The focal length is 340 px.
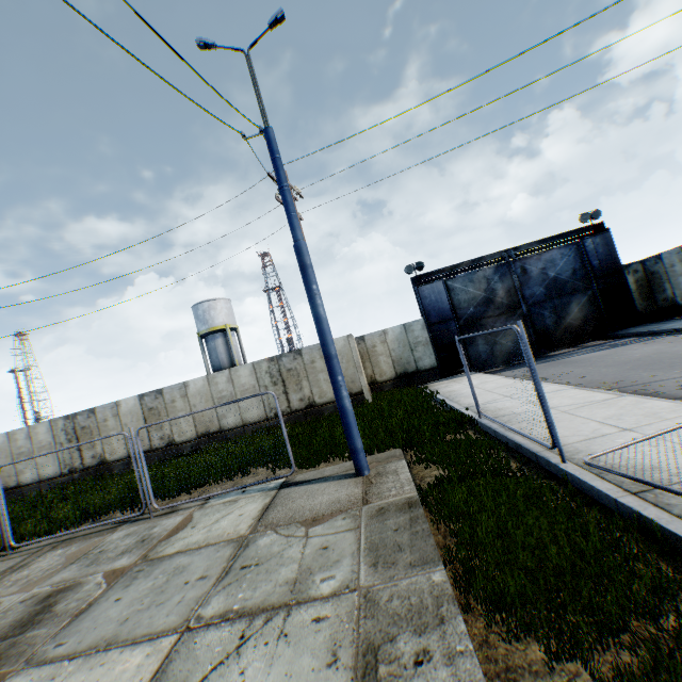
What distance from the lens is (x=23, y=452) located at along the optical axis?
57.7ft

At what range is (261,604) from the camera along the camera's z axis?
376 centimetres

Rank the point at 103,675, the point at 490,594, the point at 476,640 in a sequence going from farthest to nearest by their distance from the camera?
1. the point at 103,675
2. the point at 490,594
3. the point at 476,640

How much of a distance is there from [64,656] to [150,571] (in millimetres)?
1524

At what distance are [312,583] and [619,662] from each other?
2.78 metres

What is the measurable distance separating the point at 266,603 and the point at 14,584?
616cm

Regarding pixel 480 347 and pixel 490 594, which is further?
pixel 480 347

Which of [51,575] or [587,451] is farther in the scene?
[51,575]

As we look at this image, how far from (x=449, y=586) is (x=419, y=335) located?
55.4 feet

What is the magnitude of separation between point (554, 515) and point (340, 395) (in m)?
4.07

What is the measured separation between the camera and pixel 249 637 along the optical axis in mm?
3309

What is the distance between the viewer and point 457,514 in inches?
180

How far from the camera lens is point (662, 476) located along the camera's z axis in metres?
4.05

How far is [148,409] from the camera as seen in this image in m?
17.2

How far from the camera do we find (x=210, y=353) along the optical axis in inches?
1407

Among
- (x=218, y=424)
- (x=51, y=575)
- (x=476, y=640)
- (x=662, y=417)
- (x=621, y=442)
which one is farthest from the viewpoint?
(x=218, y=424)

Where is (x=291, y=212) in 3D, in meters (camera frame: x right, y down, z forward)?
(-1.07, -2.78, 7.38)

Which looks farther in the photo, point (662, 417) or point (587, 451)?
point (662, 417)

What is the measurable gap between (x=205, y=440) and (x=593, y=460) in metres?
16.1

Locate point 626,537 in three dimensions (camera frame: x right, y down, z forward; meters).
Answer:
(2.82, 1.95, 3.38)

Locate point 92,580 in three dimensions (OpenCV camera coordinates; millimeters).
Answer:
(-4102, 3944, 5621)

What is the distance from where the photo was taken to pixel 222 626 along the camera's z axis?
3592mm

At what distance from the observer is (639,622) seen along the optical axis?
2.58 metres
